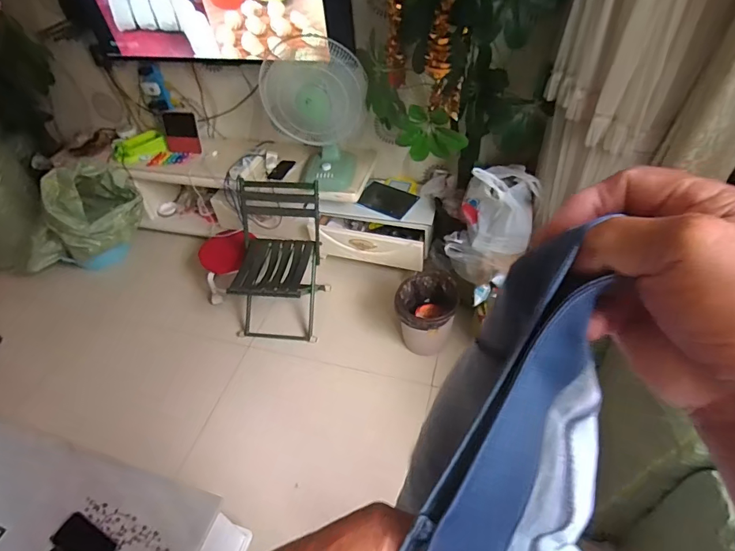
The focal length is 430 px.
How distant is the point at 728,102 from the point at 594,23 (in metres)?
0.403

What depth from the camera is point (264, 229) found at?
212.8cm

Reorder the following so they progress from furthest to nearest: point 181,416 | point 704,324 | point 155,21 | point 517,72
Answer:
1. point 155,21
2. point 181,416
3. point 517,72
4. point 704,324

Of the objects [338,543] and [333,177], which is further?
[333,177]

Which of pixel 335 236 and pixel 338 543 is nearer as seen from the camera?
pixel 338 543

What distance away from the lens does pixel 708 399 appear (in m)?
0.182

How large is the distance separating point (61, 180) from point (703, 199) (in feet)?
7.789

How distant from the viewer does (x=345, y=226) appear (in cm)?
221.6

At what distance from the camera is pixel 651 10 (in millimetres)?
1052

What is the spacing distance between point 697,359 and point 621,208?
8.6 centimetres

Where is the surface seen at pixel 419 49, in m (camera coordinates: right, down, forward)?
(0.171, -0.741, 1.407)

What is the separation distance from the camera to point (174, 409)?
175.4 centimetres

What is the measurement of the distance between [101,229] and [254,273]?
32.09 inches

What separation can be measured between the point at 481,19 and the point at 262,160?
3.813 feet

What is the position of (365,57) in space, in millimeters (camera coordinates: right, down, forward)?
(-8, -884, 1746)

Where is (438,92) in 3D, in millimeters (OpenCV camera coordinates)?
(241, -619, 1454)

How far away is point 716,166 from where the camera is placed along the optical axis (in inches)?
45.32

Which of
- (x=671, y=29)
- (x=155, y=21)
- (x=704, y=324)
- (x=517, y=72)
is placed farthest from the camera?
(x=155, y=21)

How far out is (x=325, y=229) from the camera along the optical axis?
209.7 cm

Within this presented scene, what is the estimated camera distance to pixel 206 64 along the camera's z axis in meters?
2.082

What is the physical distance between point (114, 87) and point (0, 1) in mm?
525

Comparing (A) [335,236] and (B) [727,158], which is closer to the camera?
(B) [727,158]

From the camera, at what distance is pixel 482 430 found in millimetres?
219
